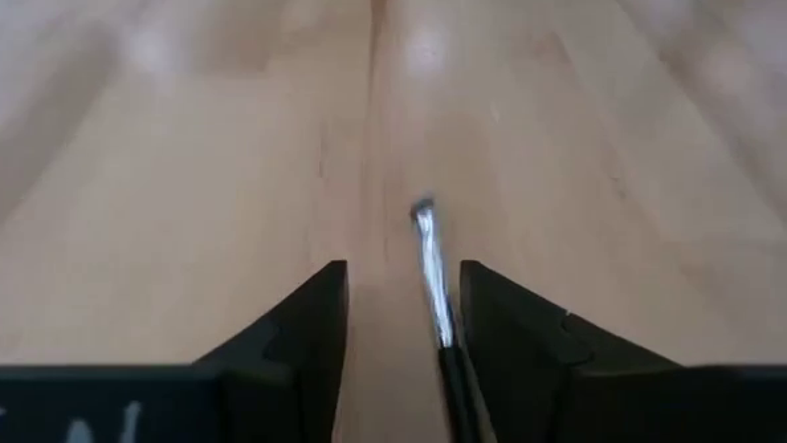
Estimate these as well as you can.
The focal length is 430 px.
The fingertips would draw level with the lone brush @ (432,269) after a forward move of 0.5 inches.
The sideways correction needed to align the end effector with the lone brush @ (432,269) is 0.3 inches right.
